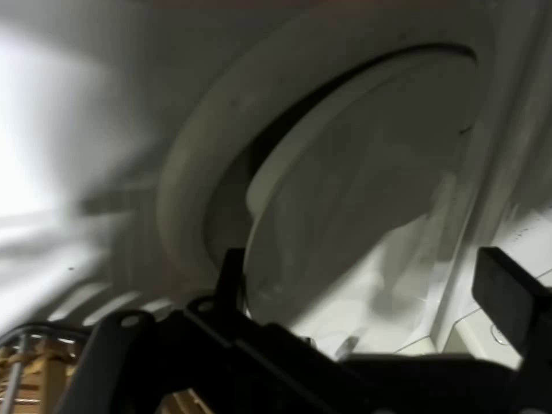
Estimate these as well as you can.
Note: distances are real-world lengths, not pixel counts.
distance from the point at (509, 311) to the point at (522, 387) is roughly 69 millimeters
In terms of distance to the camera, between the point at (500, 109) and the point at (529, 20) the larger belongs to the point at (500, 109).
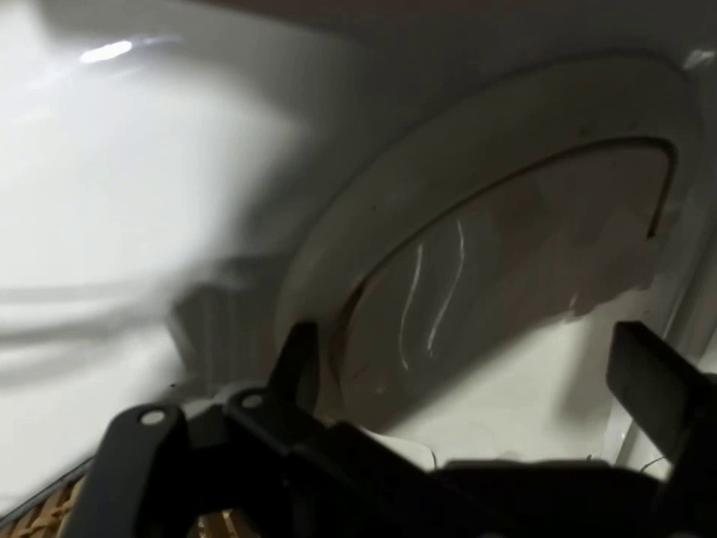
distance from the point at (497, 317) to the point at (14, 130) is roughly 147 millimeters
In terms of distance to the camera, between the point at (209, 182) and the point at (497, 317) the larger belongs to the point at (497, 317).
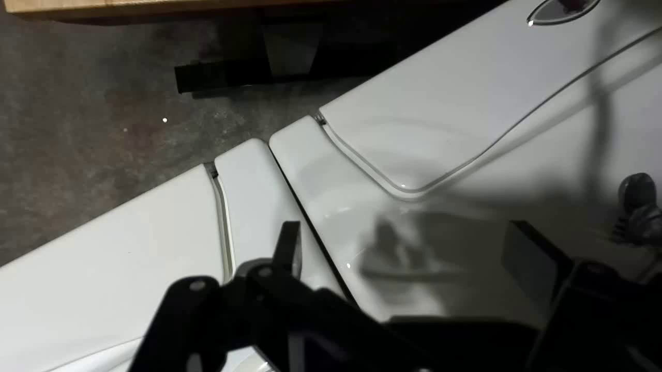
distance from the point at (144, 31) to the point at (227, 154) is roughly 972 millimeters
